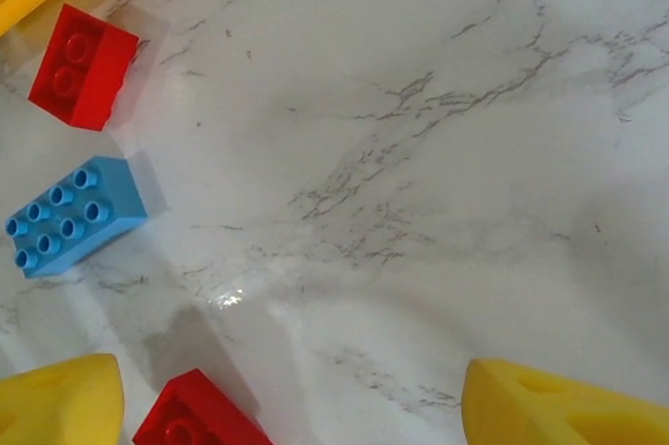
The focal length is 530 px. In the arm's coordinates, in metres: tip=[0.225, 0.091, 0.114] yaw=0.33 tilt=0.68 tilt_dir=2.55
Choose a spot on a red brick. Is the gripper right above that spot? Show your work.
Red brick: at (84, 66)
Where the gripper would land: (423, 309)
Error right in the image ≈ -0.144 m
Error up in the image ≈ 0.100 m
Image right, in the arm's axes = (cos(yaw), sin(yaw)) = (cos(0.33), sin(0.33)) = (0.946, 0.324)
Image up, in the arm's axes = (-sin(yaw), cos(yaw)) = (-0.324, 0.946)
Move = error right × image right + error up × image up = -0.144 × (0.946, 0.324) + 0.100 × (-0.324, 0.946) = (-0.169, 0.048) m
Target = tip + move = (0.225, 0.091) + (-0.169, 0.048) = (0.056, 0.139) m
Distance to move = √((-0.169)² + 0.048²) = 0.176 m
Lined up (within 0.02 m)? 0.176 ≥ 0.02, so no
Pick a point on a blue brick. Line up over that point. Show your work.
Blue brick: at (76, 213)
Where the gripper would land: (423, 309)
Error right in the image ≈ -0.145 m
Error up in the image ≈ 0.035 m
Image right, in the arm's axes = (cos(yaw), sin(yaw)) = (cos(0.33), sin(0.33)) = (0.946, 0.324)
Image up, in the arm's axes = (-sin(yaw), cos(yaw)) = (-0.324, 0.946)
Move = error right × image right + error up × image up = -0.145 × (0.946, 0.324) + 0.035 × (-0.324, 0.946) = (-0.149, -0.014) m
Target = tip + move = (0.225, 0.091) + (-0.149, -0.014) = (0.076, 0.077) m
Distance to move = √((-0.149)² + (-0.014)²) = 0.150 m
Lined up before moving (within 0.02 m)? 0.150 ≥ 0.02, so no
